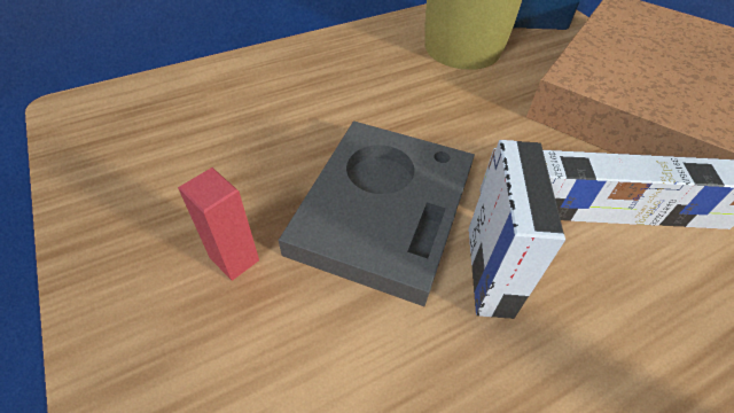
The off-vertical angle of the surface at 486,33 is 3 deg.
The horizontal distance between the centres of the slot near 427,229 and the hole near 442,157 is 0.055 m.
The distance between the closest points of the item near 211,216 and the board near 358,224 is 0.012 m.
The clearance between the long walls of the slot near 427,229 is 0.011 m.
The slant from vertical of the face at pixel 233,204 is 0 deg.
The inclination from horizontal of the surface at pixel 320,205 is 0 deg.
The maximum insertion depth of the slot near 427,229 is 0.014 m.
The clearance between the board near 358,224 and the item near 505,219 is 0.009 m.
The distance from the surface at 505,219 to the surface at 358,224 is 0.080 m.
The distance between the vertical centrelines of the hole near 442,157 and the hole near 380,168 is 0.038 m.
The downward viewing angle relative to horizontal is 51 deg.
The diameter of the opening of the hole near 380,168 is 0.040 m.
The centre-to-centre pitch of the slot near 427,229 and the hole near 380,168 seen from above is 0.049 m.
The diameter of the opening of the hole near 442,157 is 0.010 m.
